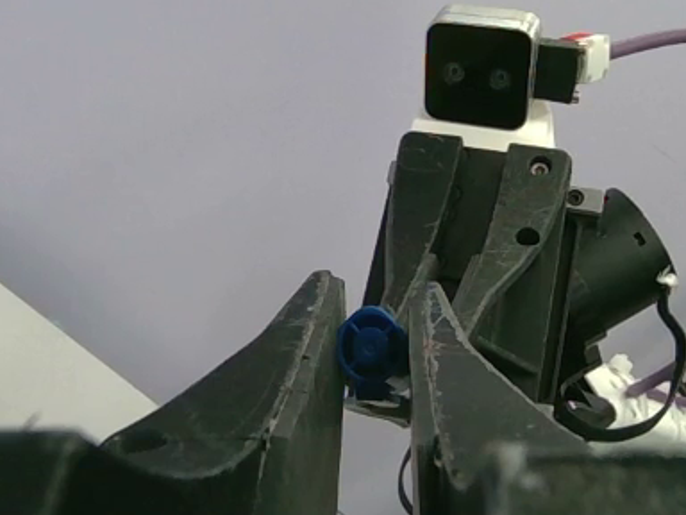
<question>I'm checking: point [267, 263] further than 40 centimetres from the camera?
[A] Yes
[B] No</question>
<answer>[A]</answer>
